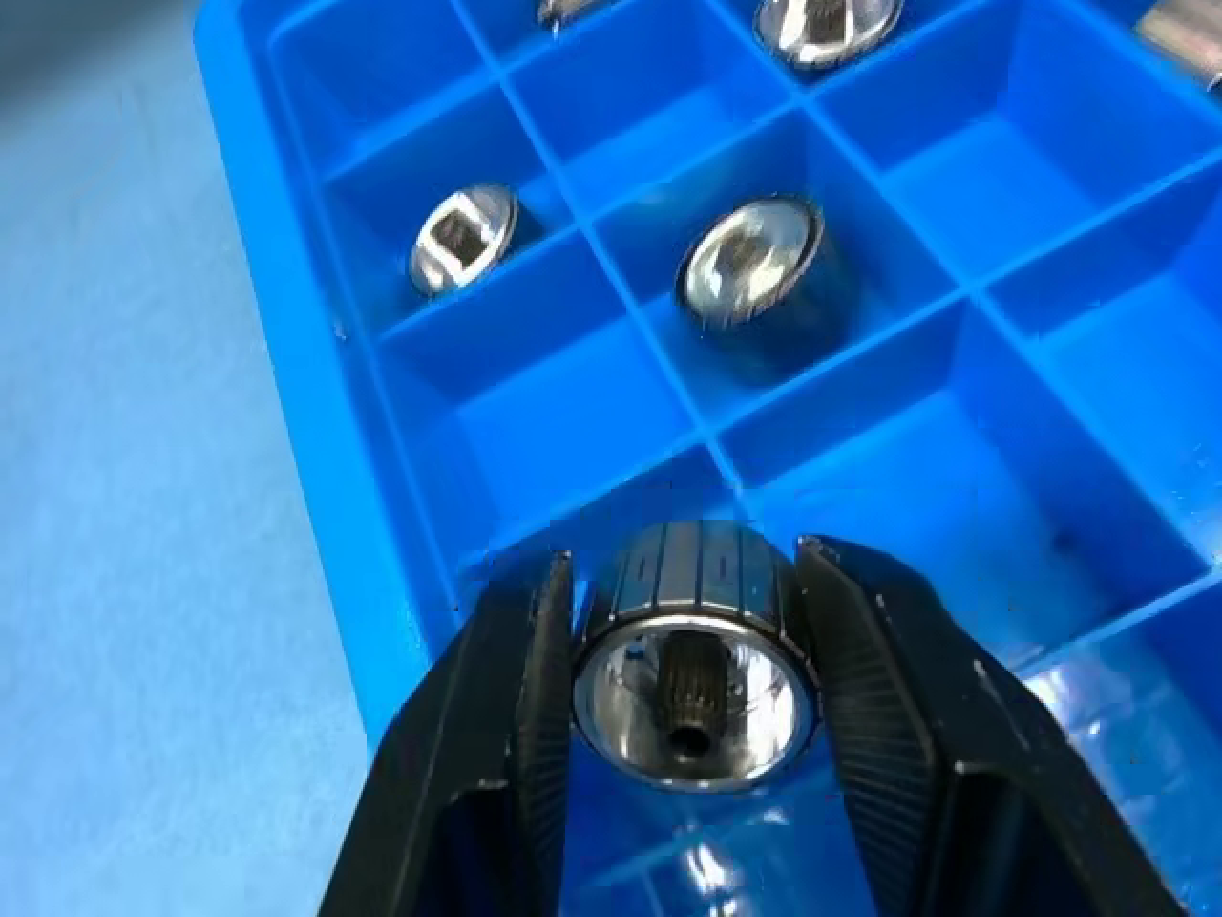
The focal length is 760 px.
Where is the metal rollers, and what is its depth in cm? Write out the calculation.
Pixel: (692, 648)
Opposite edges: (695, 522), (695, 789)
Span in the image = 789 - 522 = 267 px
Actual span ~ 3.5 cm
Depth = focal length * actual span / span in the image = 760 * 3.5 / 267 = 10.0 cm
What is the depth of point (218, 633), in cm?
18.6
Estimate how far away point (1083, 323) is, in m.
0.15
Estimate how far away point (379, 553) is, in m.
0.11
